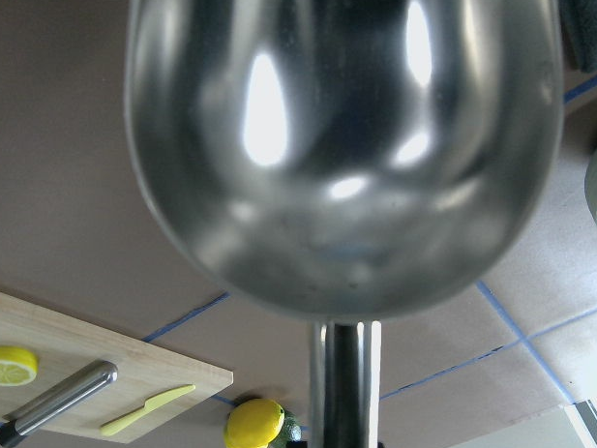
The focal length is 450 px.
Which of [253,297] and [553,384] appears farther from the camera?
[553,384]

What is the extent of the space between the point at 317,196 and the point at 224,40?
0.052 m

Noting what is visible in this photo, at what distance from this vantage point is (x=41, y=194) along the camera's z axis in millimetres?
343

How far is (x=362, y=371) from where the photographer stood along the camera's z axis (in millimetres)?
111

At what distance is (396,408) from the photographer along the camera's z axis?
0.784 meters

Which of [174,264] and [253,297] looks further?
[174,264]

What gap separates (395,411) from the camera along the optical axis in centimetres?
79.6

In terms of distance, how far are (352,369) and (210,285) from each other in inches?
14.19

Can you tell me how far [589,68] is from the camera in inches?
12.54

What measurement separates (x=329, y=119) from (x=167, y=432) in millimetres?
725

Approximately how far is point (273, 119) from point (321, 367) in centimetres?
6.6

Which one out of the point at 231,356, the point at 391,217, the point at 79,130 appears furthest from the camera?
the point at 231,356

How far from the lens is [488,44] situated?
12.8 cm

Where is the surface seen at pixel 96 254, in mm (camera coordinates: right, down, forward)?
(-181, 28, 399)

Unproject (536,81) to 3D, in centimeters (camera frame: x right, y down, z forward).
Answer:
(7.5, -4.5, 14.2)

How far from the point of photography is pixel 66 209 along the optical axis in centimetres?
35.8

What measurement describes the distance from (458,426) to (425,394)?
0.224 m

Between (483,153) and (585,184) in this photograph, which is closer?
(483,153)

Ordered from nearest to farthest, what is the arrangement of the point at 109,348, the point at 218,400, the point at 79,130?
the point at 79,130
the point at 109,348
the point at 218,400

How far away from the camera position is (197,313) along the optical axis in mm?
487

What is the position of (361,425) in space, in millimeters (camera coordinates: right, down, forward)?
(15, 49, 110)

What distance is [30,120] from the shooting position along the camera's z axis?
298 millimetres
